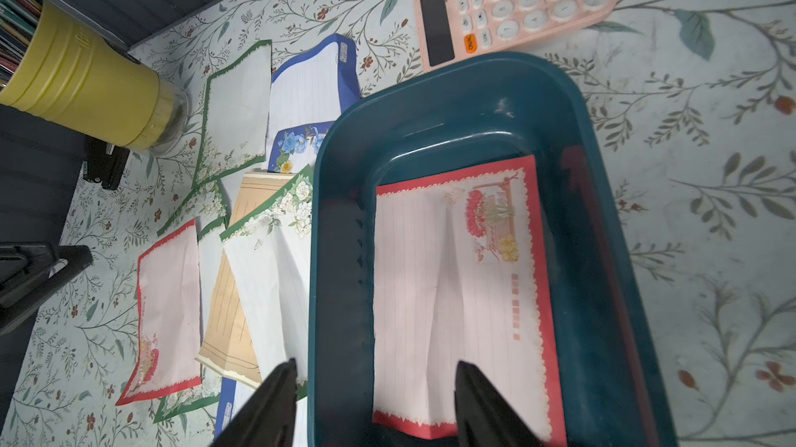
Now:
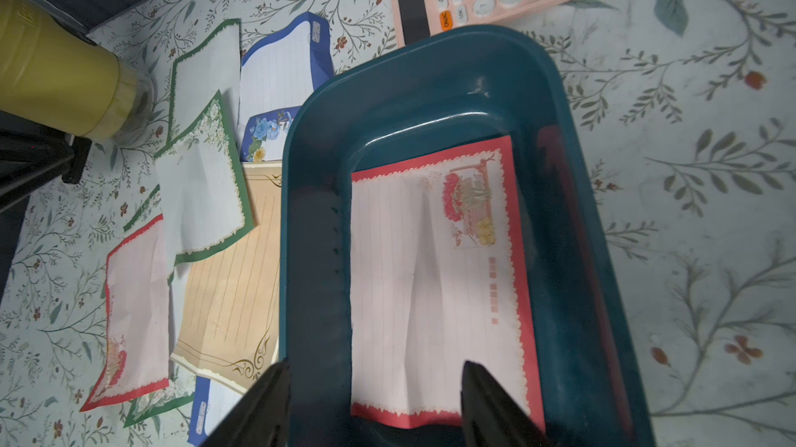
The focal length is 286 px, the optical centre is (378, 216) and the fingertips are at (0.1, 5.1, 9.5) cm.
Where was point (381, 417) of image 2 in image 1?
[403, 426]
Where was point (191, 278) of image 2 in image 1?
[218, 283]
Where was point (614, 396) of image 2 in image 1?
[640, 417]
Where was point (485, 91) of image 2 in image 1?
[508, 111]
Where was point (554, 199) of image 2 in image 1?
[578, 219]
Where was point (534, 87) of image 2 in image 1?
[557, 110]
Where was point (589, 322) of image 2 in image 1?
[614, 341]
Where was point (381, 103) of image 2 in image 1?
[406, 122]
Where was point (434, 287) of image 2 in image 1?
[456, 301]
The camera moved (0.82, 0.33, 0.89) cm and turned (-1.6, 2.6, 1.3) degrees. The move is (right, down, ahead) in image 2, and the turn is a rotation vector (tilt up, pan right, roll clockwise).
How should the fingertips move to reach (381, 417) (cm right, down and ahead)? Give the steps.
In image 1: (403, 426)
Lens distortion: small, but non-square pixels can throw off triangulation
Depth by eye ≈ 18.7 cm
Right of the camera ≈ 0.2 cm
Down from the camera ≈ 12.3 cm
Offset = (right, down, depth) - fingertips = (0.2, 12.3, 18.7) - (0.1, 5.1, 9.5) = (0.1, 7.2, 9.2) cm
Between the fingers? no
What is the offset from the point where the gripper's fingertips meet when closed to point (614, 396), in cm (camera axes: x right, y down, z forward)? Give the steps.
In image 1: (640, 417)
Lens distortion: small
Without the rotation = (640, 417) rotated by (1.6, -2.6, -1.3) degrees = (617, 392)
Disparity in y = 392 - 396 = -4 px, too small to triangulate
Depth by eye ≈ 11.5 cm
Right of the camera ≈ 9.6 cm
Down from the camera ≈ 6.8 cm
Offset = (right, down, depth) - fingertips = (9.6, 6.8, 11.5) - (0.1, 5.1, 9.5) = (9.5, 1.7, 2.0) cm
Between the fingers? no
